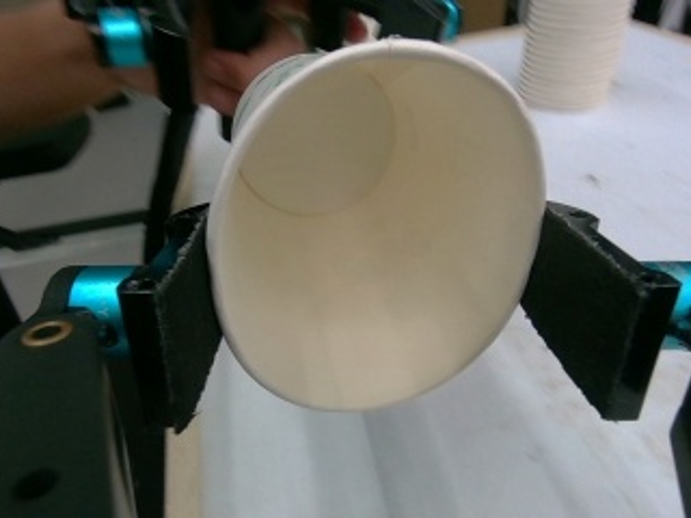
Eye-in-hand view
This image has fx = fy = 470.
closer one (the point at (x=454, y=316), the point at (x=35, y=137)) - The point at (x=454, y=316)
closer one (the point at (x=610, y=96), the point at (x=381, y=473)) - The point at (x=381, y=473)
closer one (the point at (x=184, y=195), the point at (x=450, y=268)) - The point at (x=450, y=268)
sensor-to-point at (x=236, y=61) distance - 205 millimetres
Euclidean the point at (x=35, y=137)–the point at (x=610, y=96) - 462 millimetres
direct distance the point at (x=236, y=61)–the point at (x=381, y=473) - 180 millimetres
